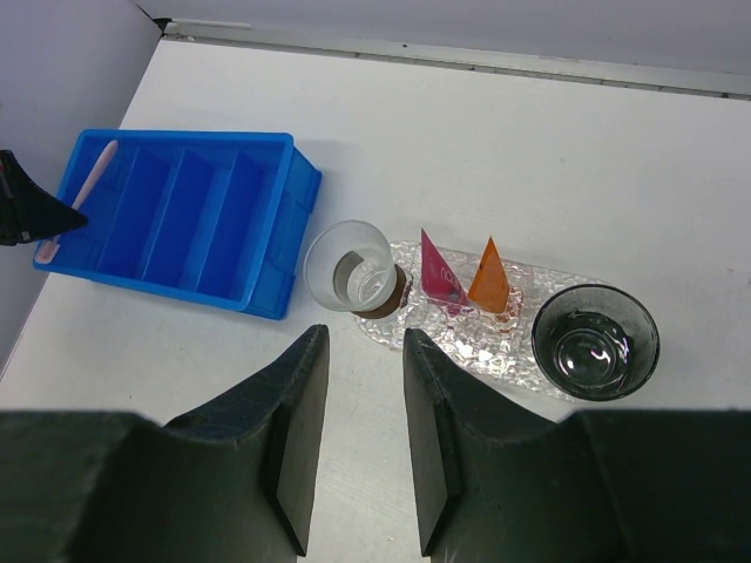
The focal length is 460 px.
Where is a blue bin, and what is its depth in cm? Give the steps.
Location: (177, 141)
Edge pixels: (161, 295), (195, 132)
Size in pixels = √((195 - 161)² + (295 - 132)²) = 167 px
Actual size ≈ 19.4 cm
Depth = focal length · actual size / size in pixels = 460 · 19.4 / 167 = 53.4 cm
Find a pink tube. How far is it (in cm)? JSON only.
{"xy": [96, 173], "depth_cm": 60.6}
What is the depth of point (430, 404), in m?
0.085
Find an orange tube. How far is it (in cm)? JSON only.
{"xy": [491, 277], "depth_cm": 33.6}
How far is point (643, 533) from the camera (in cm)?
2.8
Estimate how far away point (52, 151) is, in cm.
71.2
